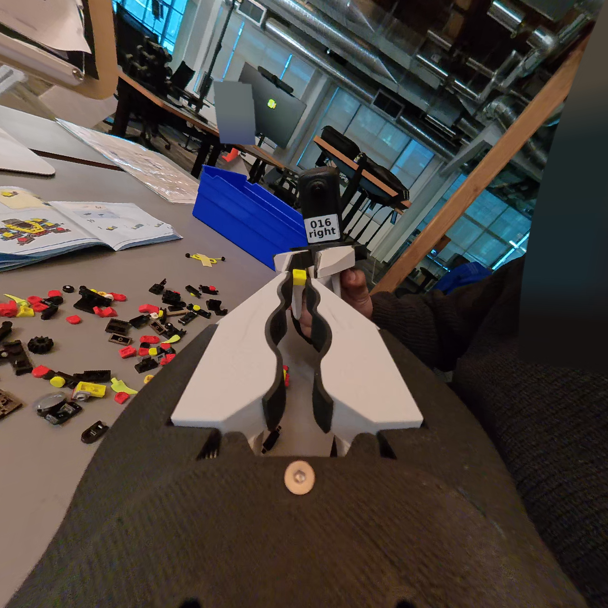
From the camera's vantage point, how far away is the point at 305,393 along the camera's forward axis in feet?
1.021

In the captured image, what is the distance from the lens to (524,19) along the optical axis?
1.969 meters

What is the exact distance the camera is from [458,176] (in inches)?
190.84

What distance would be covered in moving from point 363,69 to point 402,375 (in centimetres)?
586.2

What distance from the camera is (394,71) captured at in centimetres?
403.0

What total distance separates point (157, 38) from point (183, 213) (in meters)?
3.260

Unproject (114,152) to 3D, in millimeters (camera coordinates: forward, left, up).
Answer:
(567, 422, 336)

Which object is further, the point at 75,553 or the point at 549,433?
the point at 549,433

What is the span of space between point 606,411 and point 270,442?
0.244 metres

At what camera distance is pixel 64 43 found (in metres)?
0.294

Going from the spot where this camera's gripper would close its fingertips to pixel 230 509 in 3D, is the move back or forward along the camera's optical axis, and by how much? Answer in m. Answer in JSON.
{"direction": "back", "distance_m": 0.107}

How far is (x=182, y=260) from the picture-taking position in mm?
389

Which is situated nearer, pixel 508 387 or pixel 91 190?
pixel 508 387

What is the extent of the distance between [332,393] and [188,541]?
0.042 m

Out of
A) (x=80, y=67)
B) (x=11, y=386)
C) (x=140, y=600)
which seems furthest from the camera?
(x=80, y=67)

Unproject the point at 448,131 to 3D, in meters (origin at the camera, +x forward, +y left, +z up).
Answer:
(4.483, -2.546, 3.031)

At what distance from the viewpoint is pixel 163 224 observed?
0.429 metres

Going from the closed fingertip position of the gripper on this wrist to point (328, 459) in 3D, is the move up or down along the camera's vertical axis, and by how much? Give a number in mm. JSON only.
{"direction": "down", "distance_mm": 47}

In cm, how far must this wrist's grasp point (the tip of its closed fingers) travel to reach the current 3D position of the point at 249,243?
41.7

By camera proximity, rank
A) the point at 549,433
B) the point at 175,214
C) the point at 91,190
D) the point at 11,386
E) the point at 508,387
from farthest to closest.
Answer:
the point at 175,214 → the point at 91,190 → the point at 508,387 → the point at 549,433 → the point at 11,386

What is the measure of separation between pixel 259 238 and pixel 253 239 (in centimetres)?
1.5

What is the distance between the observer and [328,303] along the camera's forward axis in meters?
0.110

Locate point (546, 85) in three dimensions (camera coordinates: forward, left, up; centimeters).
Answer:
(207.9, -197.5, 177.7)

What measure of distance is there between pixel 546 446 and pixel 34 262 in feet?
1.486

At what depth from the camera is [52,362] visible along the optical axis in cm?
18.7

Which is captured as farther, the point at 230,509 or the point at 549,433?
the point at 549,433

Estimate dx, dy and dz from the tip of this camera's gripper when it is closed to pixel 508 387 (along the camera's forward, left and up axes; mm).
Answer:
(79, -186, -90)
